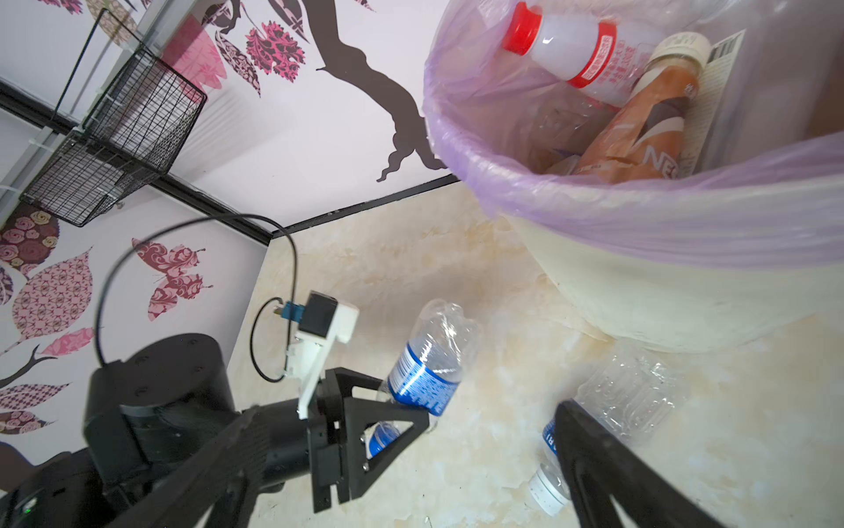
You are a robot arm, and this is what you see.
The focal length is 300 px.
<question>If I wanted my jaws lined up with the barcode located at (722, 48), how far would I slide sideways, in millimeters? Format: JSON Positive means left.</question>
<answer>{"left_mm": -209}</answer>
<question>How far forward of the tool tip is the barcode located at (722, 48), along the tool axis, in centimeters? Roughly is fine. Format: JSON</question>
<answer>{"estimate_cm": 17}</answer>
